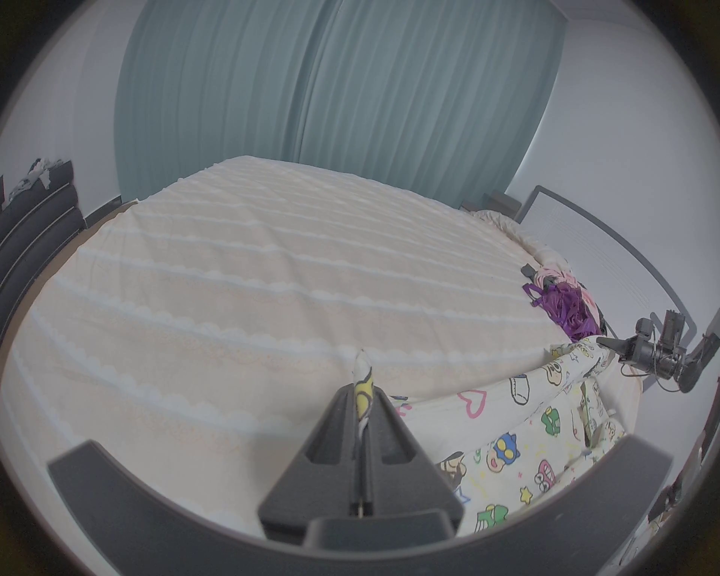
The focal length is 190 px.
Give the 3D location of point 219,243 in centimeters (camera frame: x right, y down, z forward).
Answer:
(-21.5, -6.8, 25.7)

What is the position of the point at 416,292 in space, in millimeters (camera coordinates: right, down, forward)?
(91, 8, 303)

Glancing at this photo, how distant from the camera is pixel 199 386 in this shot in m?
0.121

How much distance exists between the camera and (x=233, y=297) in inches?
7.75

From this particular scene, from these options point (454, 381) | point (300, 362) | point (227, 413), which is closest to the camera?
point (227, 413)

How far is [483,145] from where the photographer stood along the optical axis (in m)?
1.121

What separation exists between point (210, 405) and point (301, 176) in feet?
2.511

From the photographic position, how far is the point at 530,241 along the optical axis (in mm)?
844

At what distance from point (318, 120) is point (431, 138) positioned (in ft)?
2.468

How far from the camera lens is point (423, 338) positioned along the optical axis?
0.761ft

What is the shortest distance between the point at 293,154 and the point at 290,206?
950 mm

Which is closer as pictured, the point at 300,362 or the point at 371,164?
the point at 300,362

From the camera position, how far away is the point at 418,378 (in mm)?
183

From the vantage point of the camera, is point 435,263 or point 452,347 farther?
point 435,263

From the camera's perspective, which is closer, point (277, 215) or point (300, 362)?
point (300, 362)

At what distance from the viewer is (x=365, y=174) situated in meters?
1.214

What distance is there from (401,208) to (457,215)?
448mm

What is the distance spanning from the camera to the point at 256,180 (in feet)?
1.719

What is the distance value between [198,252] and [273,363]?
8.27 inches

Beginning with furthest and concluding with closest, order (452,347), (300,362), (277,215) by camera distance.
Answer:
(277,215)
(452,347)
(300,362)

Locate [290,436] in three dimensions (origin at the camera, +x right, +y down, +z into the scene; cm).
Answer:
(-5.2, 11.2, 12.0)

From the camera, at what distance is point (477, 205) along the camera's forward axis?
58.53 inches

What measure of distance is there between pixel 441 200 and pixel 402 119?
68.1 cm
